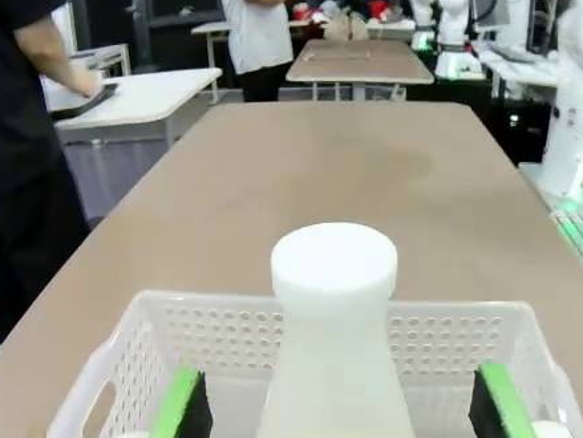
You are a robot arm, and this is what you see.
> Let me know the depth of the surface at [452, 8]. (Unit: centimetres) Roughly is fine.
Somewhere near 174 centimetres.
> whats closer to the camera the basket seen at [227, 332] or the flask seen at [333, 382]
The flask is the nearer one.
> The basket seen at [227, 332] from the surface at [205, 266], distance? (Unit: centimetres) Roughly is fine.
18 centimetres or so.
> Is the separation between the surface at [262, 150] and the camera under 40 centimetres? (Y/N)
N.
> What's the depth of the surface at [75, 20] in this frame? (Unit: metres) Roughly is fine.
About 4.73 metres.
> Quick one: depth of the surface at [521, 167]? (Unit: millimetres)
Estimated at 1001 millimetres.
